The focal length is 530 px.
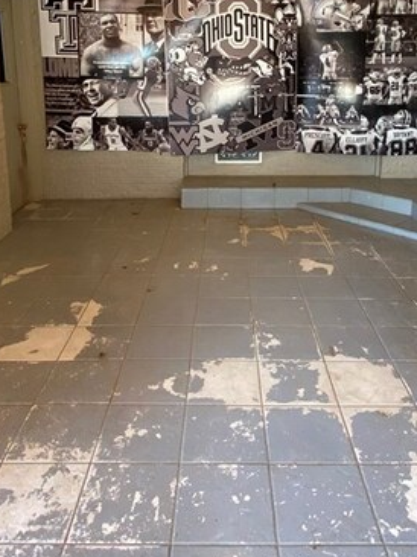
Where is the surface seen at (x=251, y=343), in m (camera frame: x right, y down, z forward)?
(0.23, 0.30, 2.88)

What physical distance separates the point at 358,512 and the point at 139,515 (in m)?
0.73

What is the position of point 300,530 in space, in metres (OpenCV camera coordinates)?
(0.30, 0.77, 1.90)

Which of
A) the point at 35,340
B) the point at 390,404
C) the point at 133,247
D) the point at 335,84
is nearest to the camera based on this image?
the point at 390,404

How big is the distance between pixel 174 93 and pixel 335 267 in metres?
2.46

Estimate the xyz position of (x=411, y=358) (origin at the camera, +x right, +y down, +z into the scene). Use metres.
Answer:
(1.01, 0.36, 2.74)

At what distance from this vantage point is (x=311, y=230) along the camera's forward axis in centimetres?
446

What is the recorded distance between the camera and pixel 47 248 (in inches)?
164

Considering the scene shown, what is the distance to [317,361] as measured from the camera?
8.94 ft

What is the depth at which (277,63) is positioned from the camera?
483 cm

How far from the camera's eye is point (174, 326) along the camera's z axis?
120 inches

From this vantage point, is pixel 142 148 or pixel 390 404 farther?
pixel 142 148

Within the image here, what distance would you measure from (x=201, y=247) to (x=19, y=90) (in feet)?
8.02

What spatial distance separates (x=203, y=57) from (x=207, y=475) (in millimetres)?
3951

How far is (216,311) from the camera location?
10.5ft

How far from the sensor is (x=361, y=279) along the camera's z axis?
11.7ft

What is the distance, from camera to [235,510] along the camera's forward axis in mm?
1968

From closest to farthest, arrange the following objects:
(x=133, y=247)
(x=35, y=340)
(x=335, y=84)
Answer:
(x=35, y=340) → (x=133, y=247) → (x=335, y=84)

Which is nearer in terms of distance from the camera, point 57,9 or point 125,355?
point 125,355

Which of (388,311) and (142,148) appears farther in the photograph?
(142,148)

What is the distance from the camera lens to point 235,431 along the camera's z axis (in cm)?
230

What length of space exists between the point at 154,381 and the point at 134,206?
2.92m

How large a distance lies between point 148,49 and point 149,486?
405 cm
